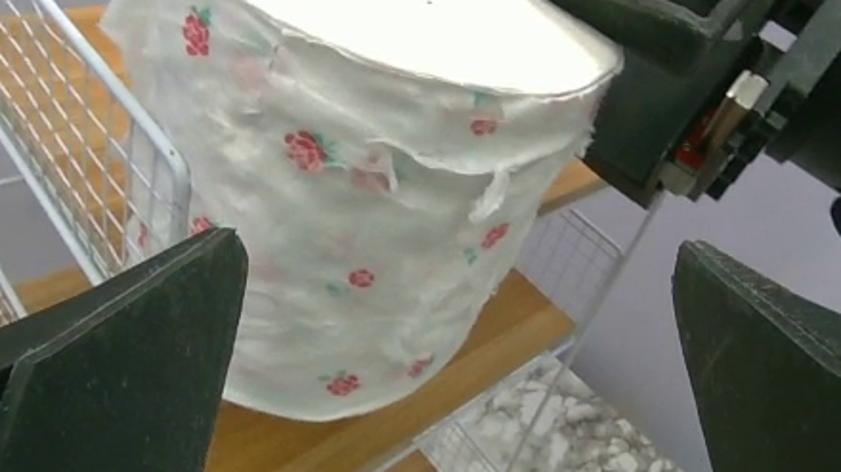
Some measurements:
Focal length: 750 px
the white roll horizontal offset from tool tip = left: 0.014 m
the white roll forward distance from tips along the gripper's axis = 0.018 m
